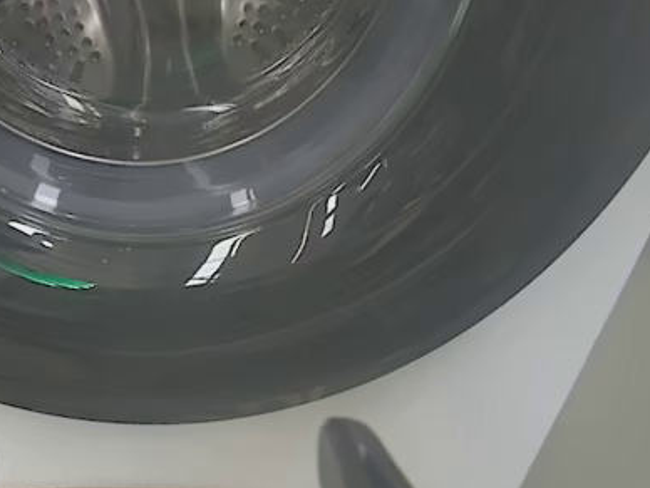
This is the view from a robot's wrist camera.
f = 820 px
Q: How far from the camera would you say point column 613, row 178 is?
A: I'd say 39 centimeters.
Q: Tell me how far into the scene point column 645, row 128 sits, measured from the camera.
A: Maybe 38 centimeters.
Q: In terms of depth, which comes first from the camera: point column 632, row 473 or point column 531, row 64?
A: Point column 531, row 64 is in front.
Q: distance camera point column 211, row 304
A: About 41 centimeters from the camera.
